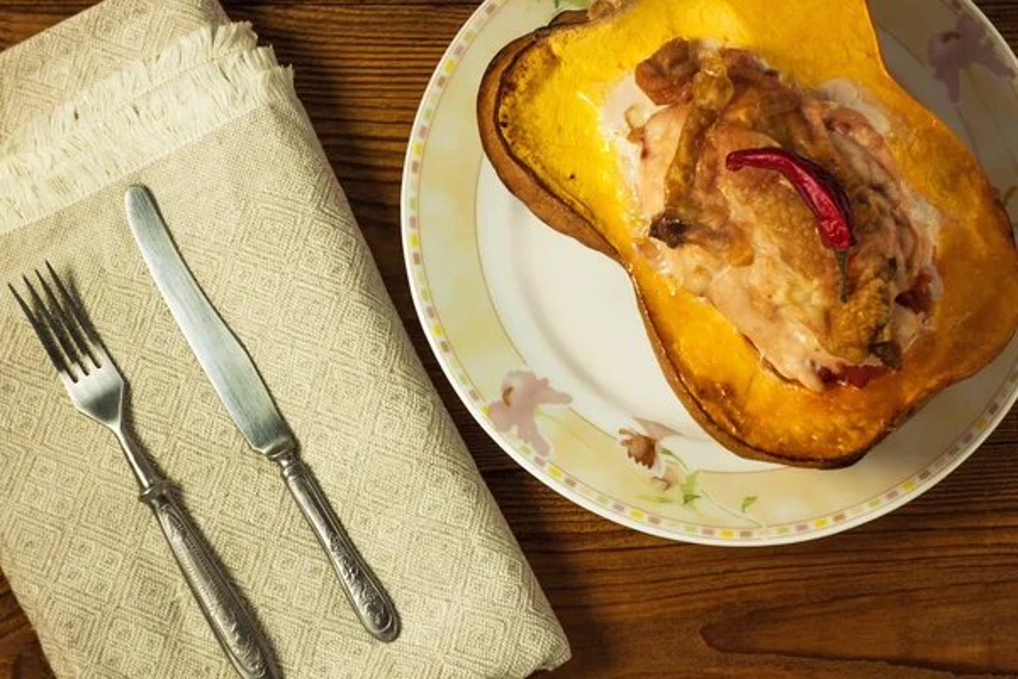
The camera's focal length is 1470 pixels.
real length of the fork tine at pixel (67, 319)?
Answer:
Approximately 5 centimeters.
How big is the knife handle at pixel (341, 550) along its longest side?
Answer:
Approximately 9 centimeters.
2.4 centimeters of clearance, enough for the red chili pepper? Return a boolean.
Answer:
True
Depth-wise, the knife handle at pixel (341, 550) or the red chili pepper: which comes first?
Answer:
The red chili pepper.
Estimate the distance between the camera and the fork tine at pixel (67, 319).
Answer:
Approximately 62 centimeters.
